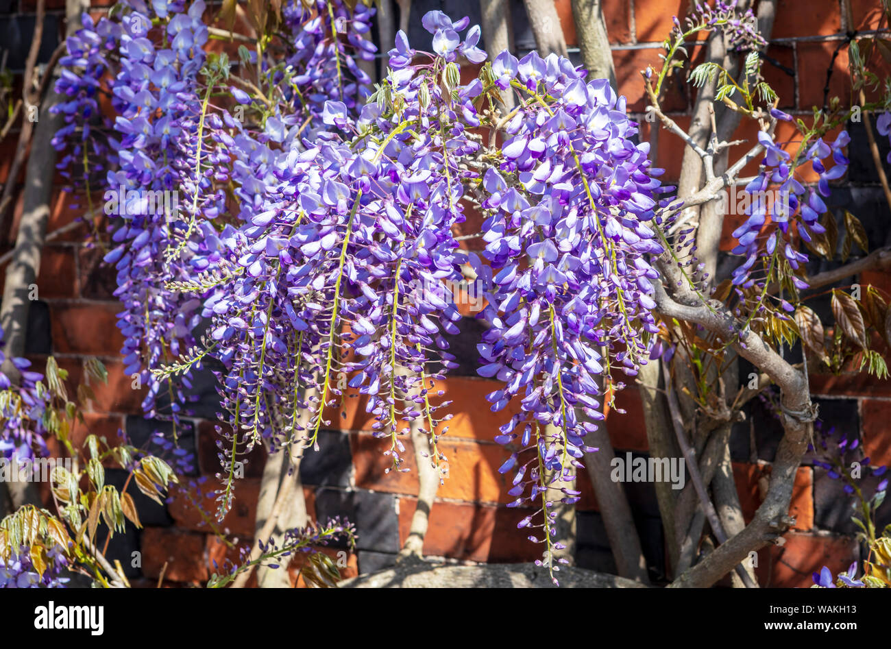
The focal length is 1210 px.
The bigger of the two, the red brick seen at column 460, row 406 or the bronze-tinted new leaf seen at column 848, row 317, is the red brick.
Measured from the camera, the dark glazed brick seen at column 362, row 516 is 5 feet away.
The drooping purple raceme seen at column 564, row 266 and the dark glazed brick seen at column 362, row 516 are 2 feet apart.
